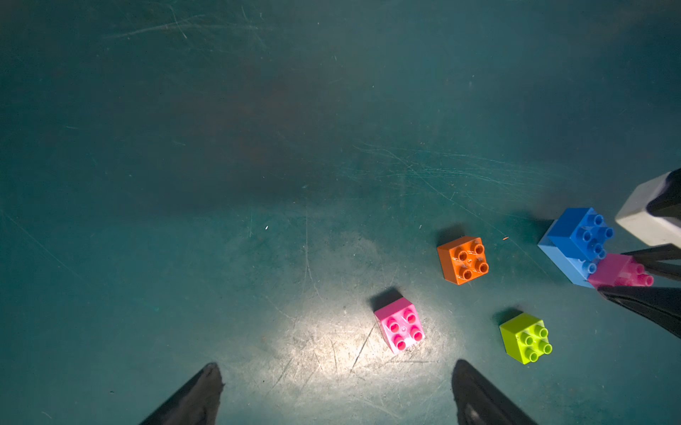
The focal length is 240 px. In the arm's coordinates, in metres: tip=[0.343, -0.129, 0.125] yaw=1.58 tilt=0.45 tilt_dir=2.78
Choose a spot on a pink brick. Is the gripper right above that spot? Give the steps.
Pink brick: at (399, 326)
Going straight down, the gripper lands at: (315, 279)
Offset right in the image ~ 0.067 m
Offset up in the image ~ -0.035 m
Image right, in the arm's axes = (cos(yaw), sin(yaw)) = (cos(1.58), sin(1.58)) = (-0.009, 1.000)
Image up, in the arm's axes = (-sin(yaw), cos(yaw)) = (-1.000, -0.009)
Move = offset right * image right + offset up * image up = 0.067 * (-0.009, 1.000) + (-0.035) * (-1.000, -0.009) = (0.034, 0.067) m
Goal = tip + move = (0.343, -0.129) + (0.034, 0.067) = (0.377, -0.062) m
Distance to move = sqrt(0.034**2 + 0.067**2) = 0.075 m
Lined up (within 0.02 m)? 0.075 >= 0.02, so no
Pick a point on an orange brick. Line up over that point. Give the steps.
Orange brick: at (463, 261)
Going straight down, the gripper lands at: (315, 279)
Offset right in the image ~ 0.124 m
Offset up in the image ~ 0.014 m
Image right, in the arm's axes = (cos(yaw), sin(yaw)) = (cos(1.58), sin(1.58)) = (-0.009, 1.000)
Image up, in the arm's axes = (-sin(yaw), cos(yaw)) = (-1.000, -0.009)
Move = offset right * image right + offset up * image up = 0.124 * (-0.009, 1.000) + 0.014 * (-1.000, -0.009) = (-0.015, 0.124) m
Goal = tip + move = (0.343, -0.129) + (-0.015, 0.124) = (0.328, -0.005) m
Distance to move = sqrt((-0.015)**2 + 0.124**2) = 0.125 m
Lined up before moving (within 0.02 m)? 0.125 >= 0.02, so no
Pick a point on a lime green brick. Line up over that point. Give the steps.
Lime green brick: at (525, 337)
Going straight down, the gripper lands at: (315, 279)
Offset right in the image ~ 0.190 m
Offset up in the image ~ -0.056 m
Image right, in the arm's axes = (cos(yaw), sin(yaw)) = (cos(1.58), sin(1.58)) = (-0.009, 1.000)
Image up, in the arm's axes = (-sin(yaw), cos(yaw)) = (-1.000, -0.009)
Move = offset right * image right + offset up * image up = 0.190 * (-0.009, 1.000) + (-0.056) * (-1.000, -0.009) = (0.054, 0.191) m
Goal = tip + move = (0.343, -0.129) + (0.054, 0.191) = (0.397, 0.062) m
Distance to move = sqrt(0.054**2 + 0.191**2) = 0.198 m
Lined up before moving (within 0.02 m)? 0.198 >= 0.02, so no
